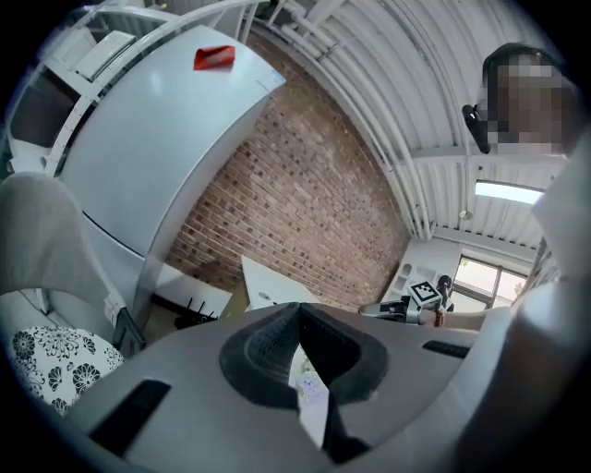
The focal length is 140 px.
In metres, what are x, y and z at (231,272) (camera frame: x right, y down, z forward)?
(-0.553, 0.312, 1.059)

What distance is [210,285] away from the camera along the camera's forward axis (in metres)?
0.99

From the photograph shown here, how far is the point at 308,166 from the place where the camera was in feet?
3.92

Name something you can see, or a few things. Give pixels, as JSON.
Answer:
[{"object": "grey cabinet", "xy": [139, 139]}]

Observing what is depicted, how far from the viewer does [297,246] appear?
4.295 ft

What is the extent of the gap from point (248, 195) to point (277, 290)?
72.1cm

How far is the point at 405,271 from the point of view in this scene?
2.27 meters

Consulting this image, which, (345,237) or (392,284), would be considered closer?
(345,237)

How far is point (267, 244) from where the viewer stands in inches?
45.79

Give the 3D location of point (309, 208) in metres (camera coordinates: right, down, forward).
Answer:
(0.105, -0.242, 1.288)

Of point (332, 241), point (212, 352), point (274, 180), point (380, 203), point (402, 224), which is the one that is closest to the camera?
point (212, 352)

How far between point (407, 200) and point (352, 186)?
4.115 feet

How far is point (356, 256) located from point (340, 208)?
0.74 m

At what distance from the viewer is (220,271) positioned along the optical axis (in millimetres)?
1014

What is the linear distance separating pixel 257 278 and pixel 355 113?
1.86m

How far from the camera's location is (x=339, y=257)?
161.6 centimetres

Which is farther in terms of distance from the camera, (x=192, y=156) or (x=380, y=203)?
(x=380, y=203)

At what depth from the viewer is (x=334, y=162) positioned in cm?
131.5
